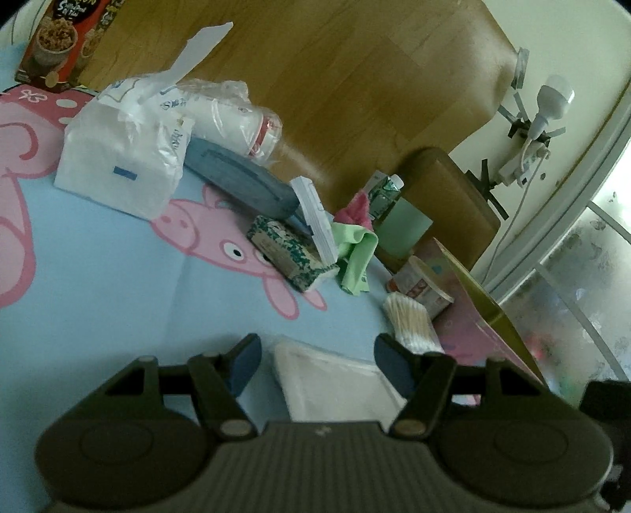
Pick the farther one: the large tissue pack at [118, 158] or point [181, 212]. point [181, 212]
Find the distance between the pouch at [335, 378] and the camera. 16.4 cm
What's the distance to point [336, 314] from the camera position? 24.0 cm
Please identify which of point [375, 208] and point [372, 270] is nearest the camera. point [372, 270]
Any idea how far the large tissue pack at [118, 158] is from point [381, 201]? 40.5 cm
How much distance separates the camera from point [381, 201]? 47.0 cm
need distance point [375, 208] to the pouch at [335, 378] 36.0 cm
What's the depth of point [321, 68] in this frame? 37.3 cm
